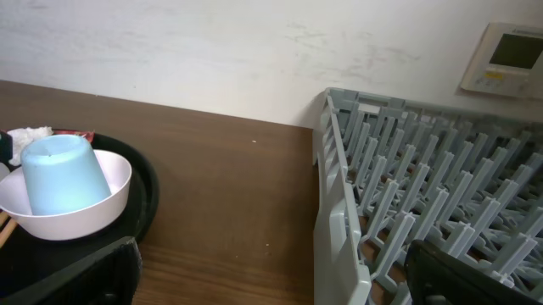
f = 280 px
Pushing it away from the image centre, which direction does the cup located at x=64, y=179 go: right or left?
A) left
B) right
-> A) left
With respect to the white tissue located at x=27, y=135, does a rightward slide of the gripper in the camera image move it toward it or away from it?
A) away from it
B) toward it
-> A) away from it
